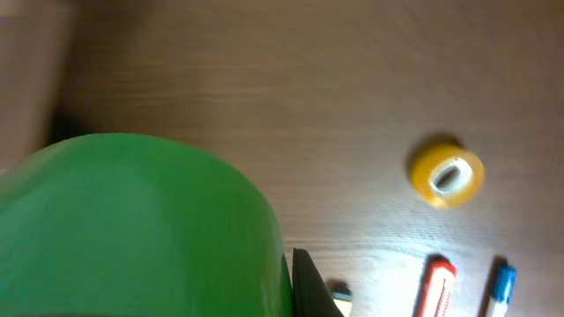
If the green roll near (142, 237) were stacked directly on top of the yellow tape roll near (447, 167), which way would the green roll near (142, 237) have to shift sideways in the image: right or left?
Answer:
right
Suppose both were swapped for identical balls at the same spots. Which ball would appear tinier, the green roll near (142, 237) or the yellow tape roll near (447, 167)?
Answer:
the yellow tape roll
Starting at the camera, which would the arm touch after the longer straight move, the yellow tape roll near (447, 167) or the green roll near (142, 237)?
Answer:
the yellow tape roll
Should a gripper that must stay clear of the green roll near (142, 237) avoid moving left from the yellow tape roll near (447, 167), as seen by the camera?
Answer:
yes
